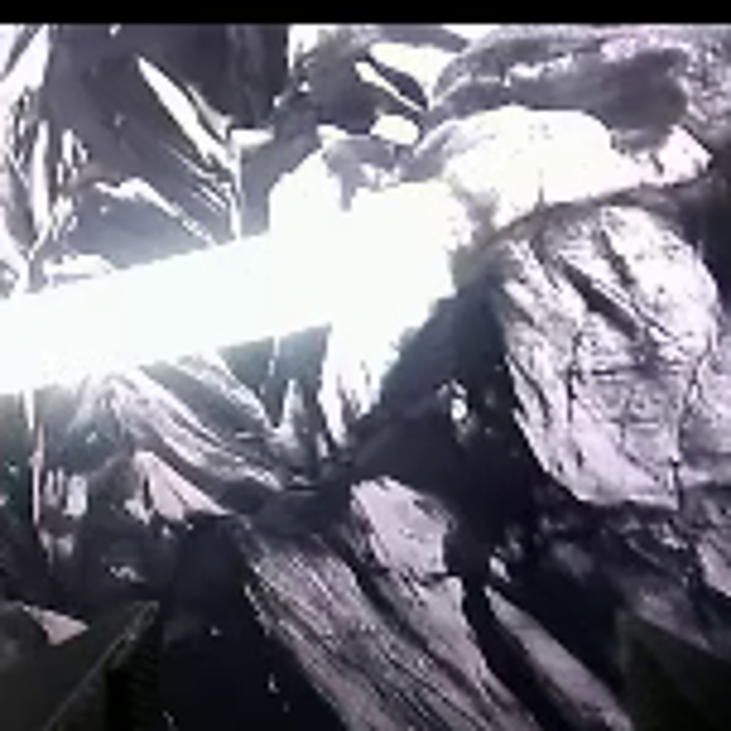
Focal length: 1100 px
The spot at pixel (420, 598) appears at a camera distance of 32.2 cm.
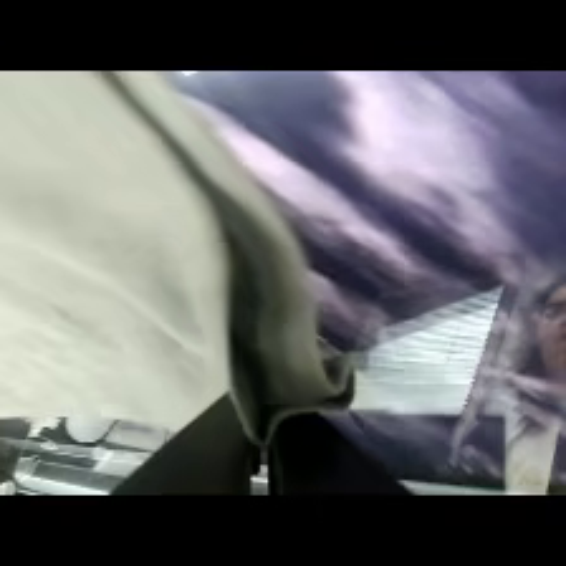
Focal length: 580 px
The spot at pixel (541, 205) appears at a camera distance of 10.7 cm.
